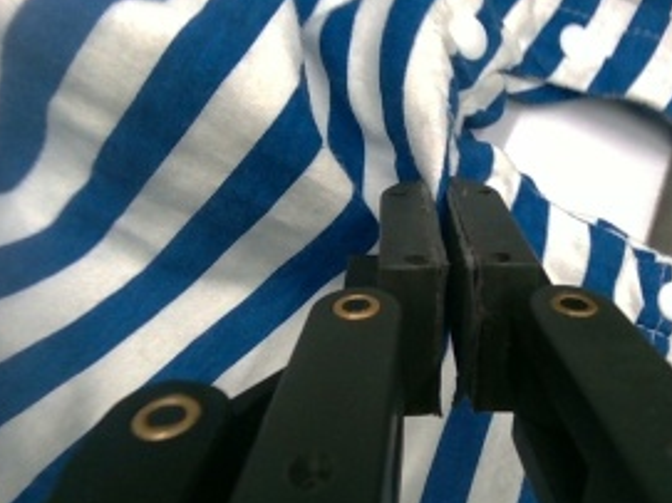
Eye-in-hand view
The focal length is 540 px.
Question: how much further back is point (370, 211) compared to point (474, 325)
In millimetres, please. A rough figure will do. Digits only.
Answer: 38

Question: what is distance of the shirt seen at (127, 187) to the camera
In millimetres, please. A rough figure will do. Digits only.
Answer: 129

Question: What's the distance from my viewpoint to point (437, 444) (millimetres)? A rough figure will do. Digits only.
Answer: 110

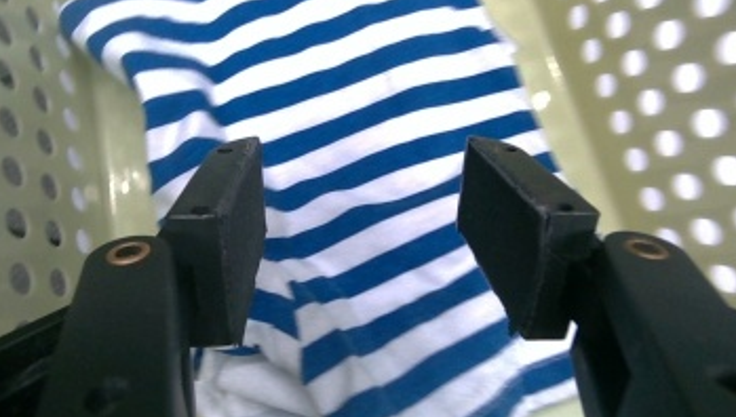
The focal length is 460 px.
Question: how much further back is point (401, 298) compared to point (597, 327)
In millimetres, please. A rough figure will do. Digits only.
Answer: 73

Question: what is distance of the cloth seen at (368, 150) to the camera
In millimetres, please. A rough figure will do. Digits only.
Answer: 164

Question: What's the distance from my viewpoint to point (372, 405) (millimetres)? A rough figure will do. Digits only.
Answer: 122

